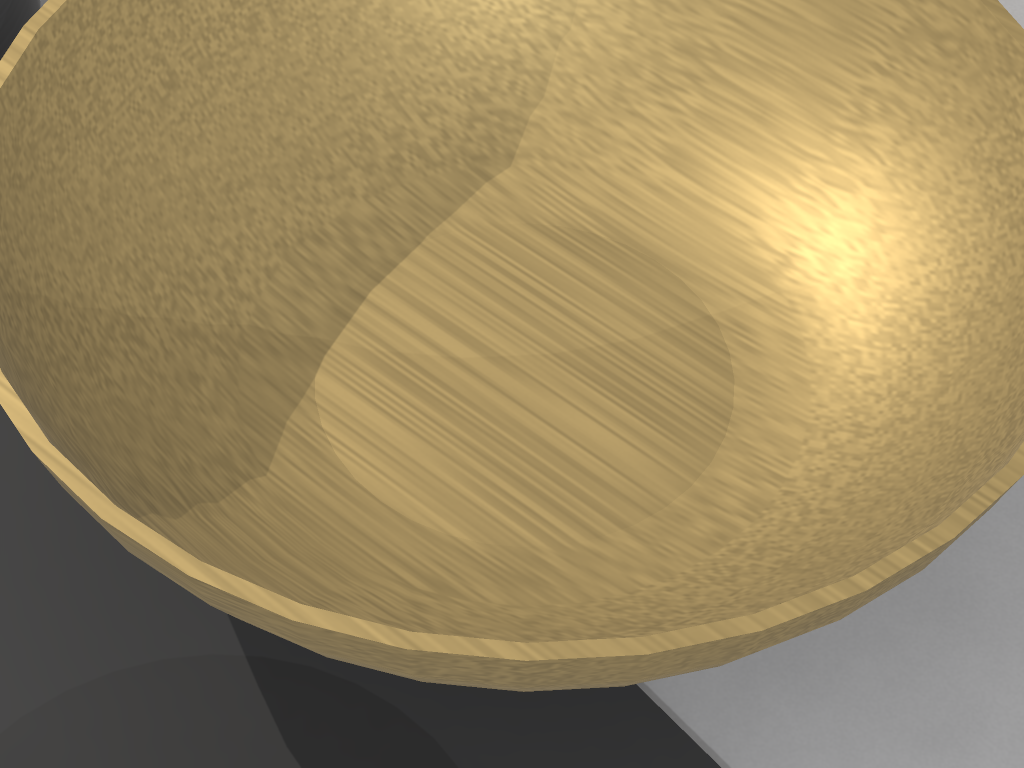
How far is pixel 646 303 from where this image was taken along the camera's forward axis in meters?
0.41

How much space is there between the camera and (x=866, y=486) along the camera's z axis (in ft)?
1.21

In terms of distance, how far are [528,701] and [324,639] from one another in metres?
0.07

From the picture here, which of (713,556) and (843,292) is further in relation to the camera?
(843,292)

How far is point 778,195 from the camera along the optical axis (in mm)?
421

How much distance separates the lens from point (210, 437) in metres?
0.38

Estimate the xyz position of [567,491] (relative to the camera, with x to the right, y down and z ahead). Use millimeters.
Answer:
(10, 20, 384)

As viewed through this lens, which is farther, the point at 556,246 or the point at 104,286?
the point at 556,246

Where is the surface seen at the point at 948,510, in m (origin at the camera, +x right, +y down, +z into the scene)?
(0.071, 0.020, 0.339)

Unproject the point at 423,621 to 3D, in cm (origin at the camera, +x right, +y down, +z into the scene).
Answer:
(-1.5, 4.0, 35.5)

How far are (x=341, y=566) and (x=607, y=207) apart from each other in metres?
0.10

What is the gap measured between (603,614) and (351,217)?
0.357 ft

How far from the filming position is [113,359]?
0.38 m

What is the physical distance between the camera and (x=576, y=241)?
425 millimetres

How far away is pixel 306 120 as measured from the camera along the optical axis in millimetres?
425

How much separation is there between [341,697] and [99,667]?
4.3 centimetres

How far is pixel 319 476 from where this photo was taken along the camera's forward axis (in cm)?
38.4

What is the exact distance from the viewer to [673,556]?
14.70 inches

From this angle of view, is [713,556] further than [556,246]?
No

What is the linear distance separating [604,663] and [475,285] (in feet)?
0.43

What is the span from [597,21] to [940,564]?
134 millimetres
